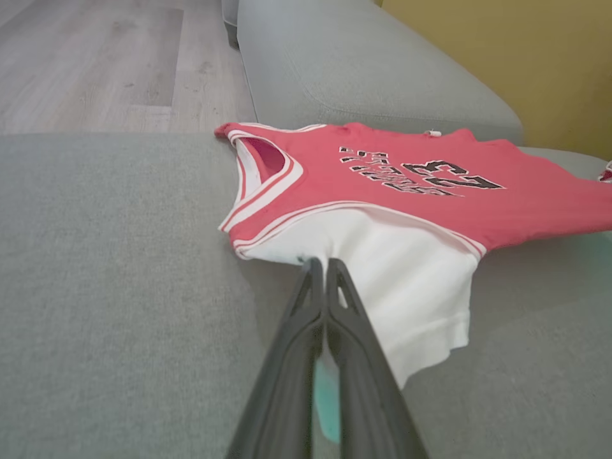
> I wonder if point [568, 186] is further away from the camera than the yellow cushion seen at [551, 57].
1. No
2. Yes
1
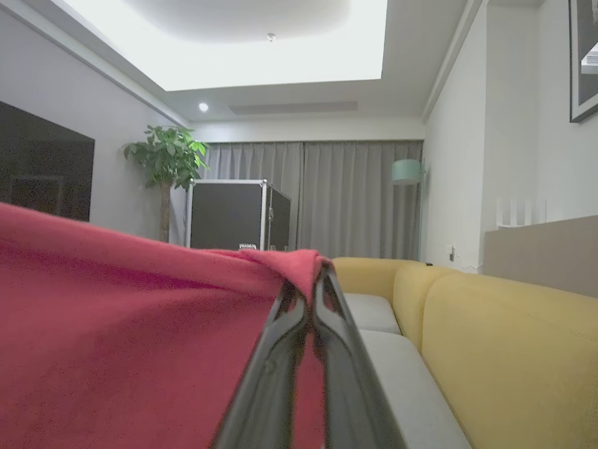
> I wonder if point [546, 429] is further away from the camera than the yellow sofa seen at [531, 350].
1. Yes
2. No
2
